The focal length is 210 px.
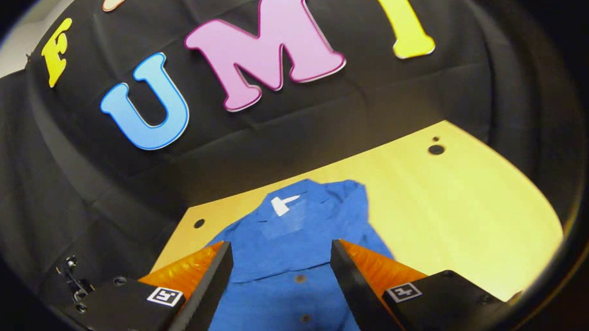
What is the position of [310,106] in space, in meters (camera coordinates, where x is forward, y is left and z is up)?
(0.567, -0.050, 0.192)

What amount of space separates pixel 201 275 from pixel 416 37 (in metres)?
0.75

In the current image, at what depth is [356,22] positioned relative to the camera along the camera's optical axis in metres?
0.42

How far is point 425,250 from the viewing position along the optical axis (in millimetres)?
312

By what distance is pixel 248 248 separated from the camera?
476 millimetres

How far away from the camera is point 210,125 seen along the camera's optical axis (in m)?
0.58

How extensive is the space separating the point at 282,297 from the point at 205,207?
56.1 centimetres

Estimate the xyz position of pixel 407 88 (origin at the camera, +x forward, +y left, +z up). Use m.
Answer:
(0.535, -0.364, 0.268)

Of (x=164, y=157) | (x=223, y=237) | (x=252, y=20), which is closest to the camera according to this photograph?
(x=252, y=20)

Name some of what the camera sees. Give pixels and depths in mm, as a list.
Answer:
- blue garment (285, 282): 360 mm

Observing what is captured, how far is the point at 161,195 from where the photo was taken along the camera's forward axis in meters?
0.74

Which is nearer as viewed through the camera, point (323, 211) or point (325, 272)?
point (325, 272)

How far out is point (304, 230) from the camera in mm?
481

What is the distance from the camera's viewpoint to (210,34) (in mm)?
413

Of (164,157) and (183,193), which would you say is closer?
(164,157)

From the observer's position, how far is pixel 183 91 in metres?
0.51

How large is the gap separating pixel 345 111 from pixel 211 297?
597 millimetres

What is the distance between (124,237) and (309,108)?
3.412 ft
